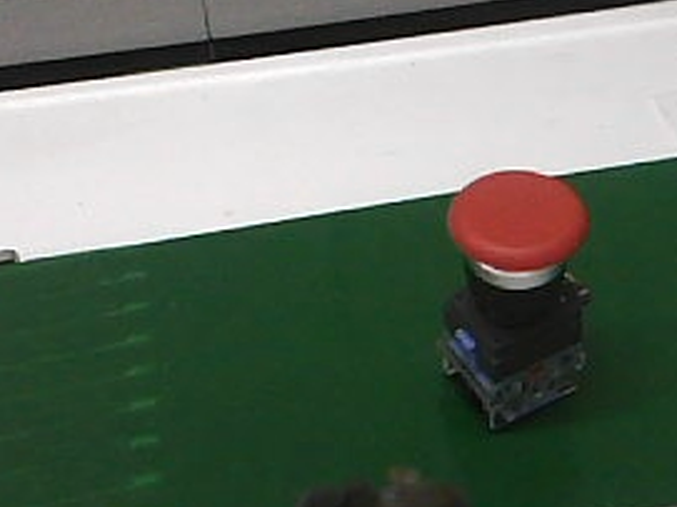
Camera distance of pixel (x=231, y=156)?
585 mm
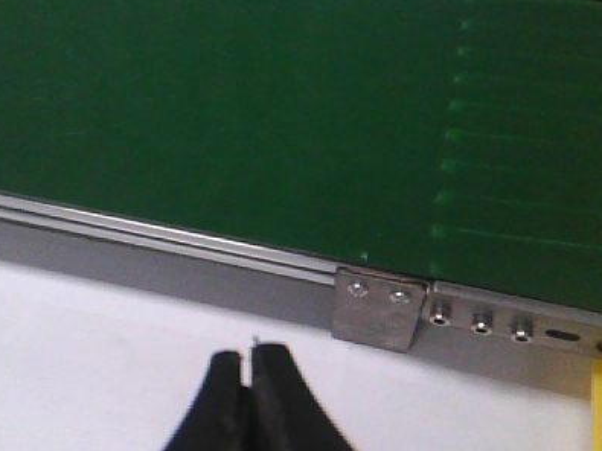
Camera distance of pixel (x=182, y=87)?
314 mm
